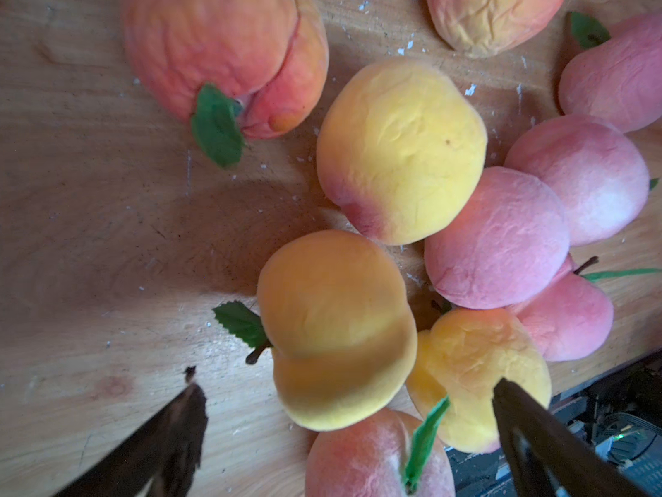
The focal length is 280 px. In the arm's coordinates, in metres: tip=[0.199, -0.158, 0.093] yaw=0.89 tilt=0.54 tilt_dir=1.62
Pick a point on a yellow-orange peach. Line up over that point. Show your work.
Yellow-orange peach: at (339, 327)
Spot straight below the gripper: (330, 384)
Offset right in the picture ~ 0.003 m
Offset up in the picture ~ 0.020 m
Picture right, in the arm's axes = (cos(yaw), sin(yaw)) = (cos(0.89), sin(0.89)) = (0.629, 0.777)
Picture up, in the arm's axes = (-sin(yaw), cos(yaw)) = (-0.777, 0.629)
Move = offset right * picture right + offset up * picture up = 0.003 * (0.629, 0.777) + 0.020 * (-0.777, 0.629) = (-0.014, 0.015) m
Goal = tip + move = (0.199, -0.158) + (-0.014, 0.015) = (0.185, -0.143) m
Length of the move = sqrt((-0.014)**2 + 0.015**2) = 0.021 m
Lined up before moving (within 0.02 m)? 0.021 >= 0.02, so no
